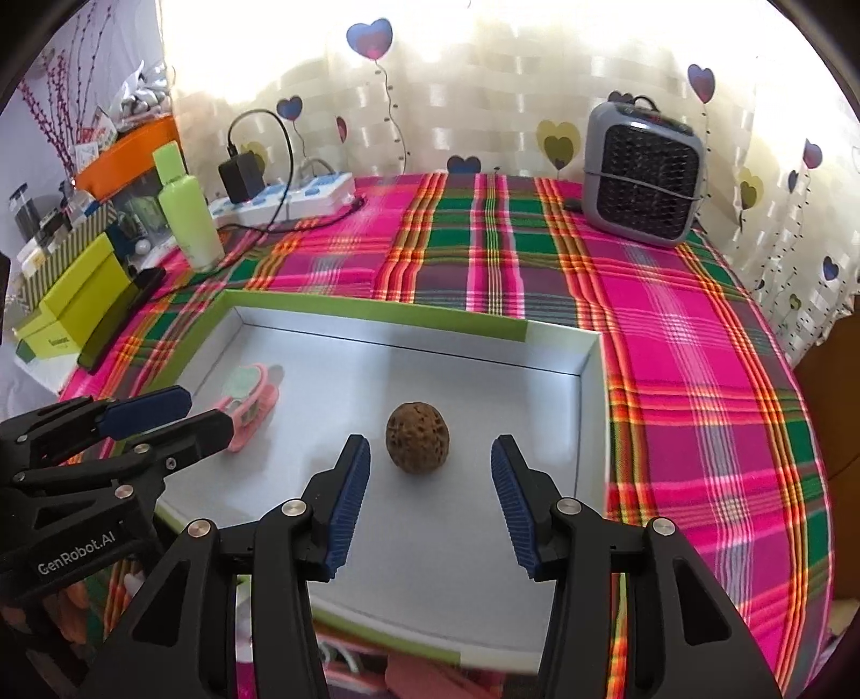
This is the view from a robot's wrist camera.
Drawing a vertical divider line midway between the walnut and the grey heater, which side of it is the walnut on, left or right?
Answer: left
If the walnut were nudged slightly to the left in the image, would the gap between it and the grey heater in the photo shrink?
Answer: no
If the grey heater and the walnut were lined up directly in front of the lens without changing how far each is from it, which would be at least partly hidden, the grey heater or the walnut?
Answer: the grey heater
